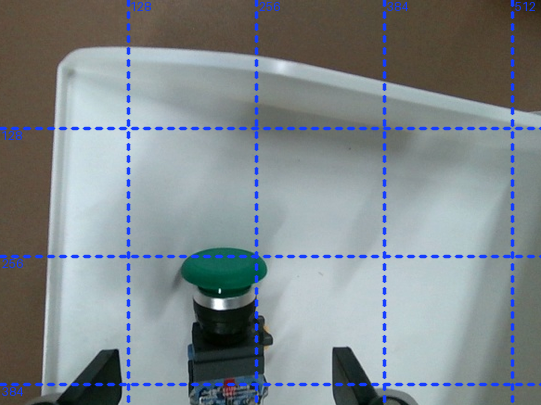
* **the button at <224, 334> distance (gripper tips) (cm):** 1.0
